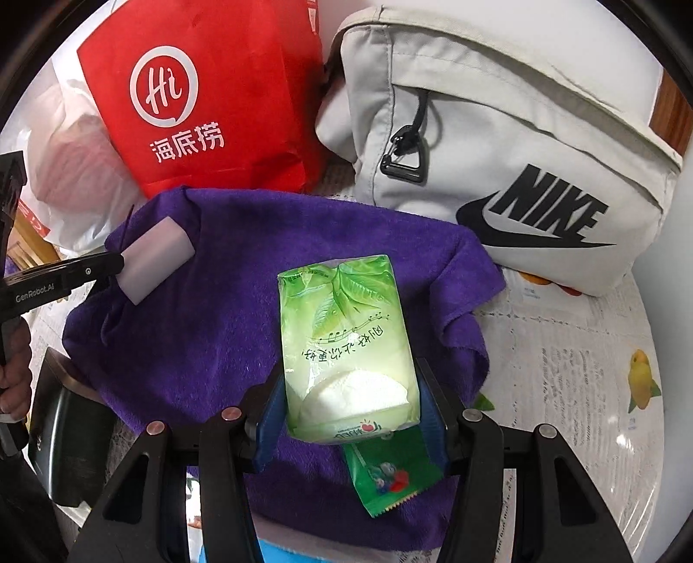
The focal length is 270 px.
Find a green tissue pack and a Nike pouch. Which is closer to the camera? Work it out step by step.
Green tissue pack: pixel (350, 376), depth ≈ 9.5 cm
Nike pouch: pixel (455, 126), depth ≈ 13.1 cm
Comparison: 9.5 < 13.1
Closer to the camera: green tissue pack
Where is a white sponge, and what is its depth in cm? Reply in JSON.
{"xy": [164, 247], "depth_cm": 18.8}
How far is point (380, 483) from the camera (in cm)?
10.8
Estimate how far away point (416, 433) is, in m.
0.121
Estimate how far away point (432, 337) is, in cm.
16.1
